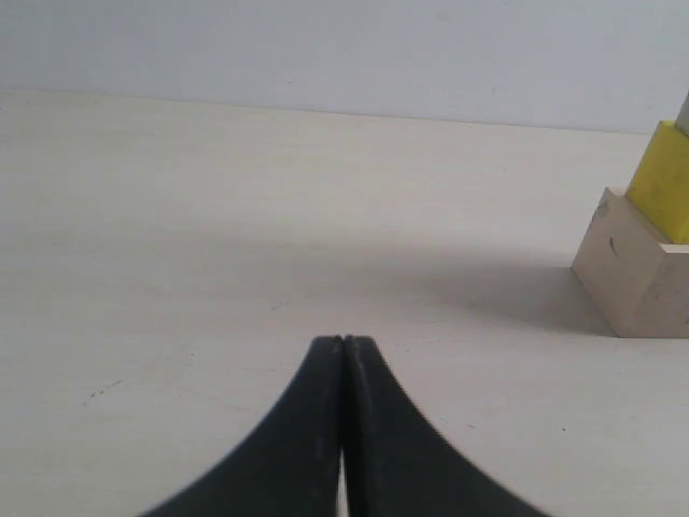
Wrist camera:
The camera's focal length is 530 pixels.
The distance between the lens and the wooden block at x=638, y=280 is 14 inches.
